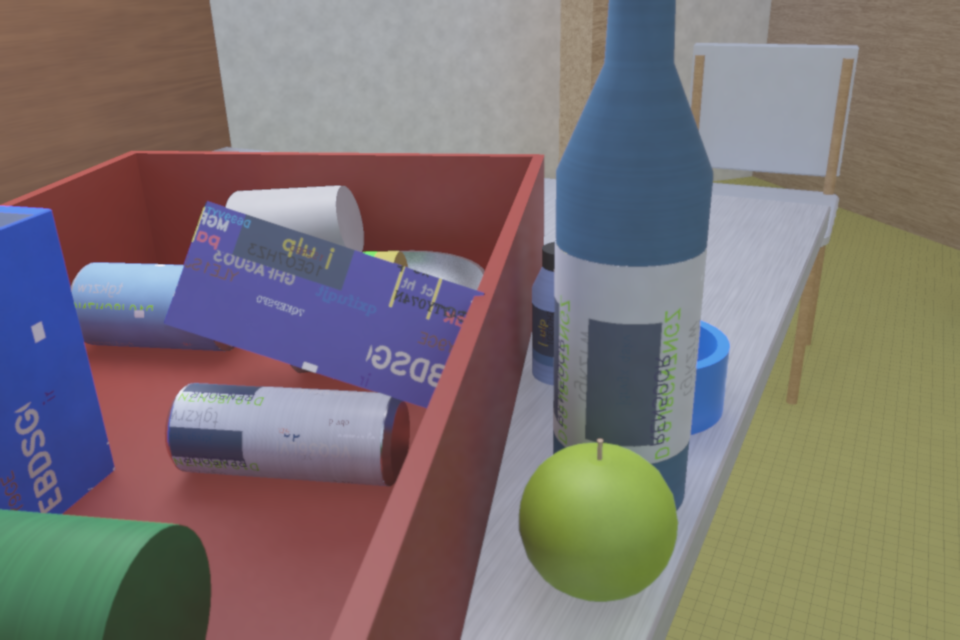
> Camera-wise, pixel (531, 133) or the box near (318, 305), which is closer? Answer in a sentence.
Of pixel (531, 133) and the box near (318, 305), the camera is closer to the box near (318, 305).
> Pixel (744, 309) vs the can near (288, 433), which is nearer the lens? Answer in a sentence.
Between pixel (744, 309) and the can near (288, 433), the one closer to the camera is the can near (288, 433).
> Depth to pixel (141, 461), please. Tell me briefly.
Pixel (141, 461) is at a depth of 51.0 centimetres.
